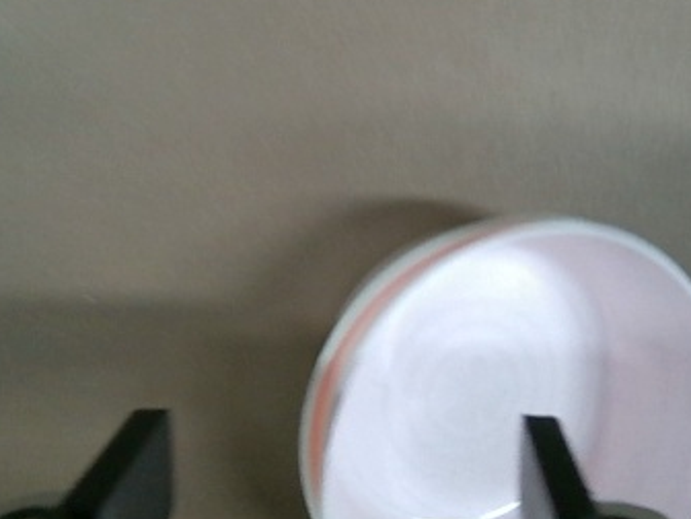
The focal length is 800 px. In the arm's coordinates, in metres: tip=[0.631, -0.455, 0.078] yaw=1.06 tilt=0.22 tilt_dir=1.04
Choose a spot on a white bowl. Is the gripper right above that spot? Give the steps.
White bowl: at (504, 320)
Spot straight below the gripper: (332, 440)
Gap right in the image ≈ 0.054 m
Gap up in the image ≈ 0.016 m
Image right, in the arm's axes = (cos(yaw), sin(yaw)) = (cos(1.06), sin(1.06)) = (0.489, 0.872)
Image up, in the arm's axes = (-sin(yaw), cos(yaw)) = (-0.872, 0.489)
Move = gap right × image right + gap up × image up = 0.054 × (0.489, 0.872) + 0.016 × (-0.872, 0.489) = (0.012, 0.055) m
Target = tip + move = (0.631, -0.455) + (0.012, 0.055) = (0.643, -0.400) m
Distance to move = √(0.012² + 0.055²) = 0.056 m
Lined up (within 0.02 m)? 0.056 ≥ 0.02, so no
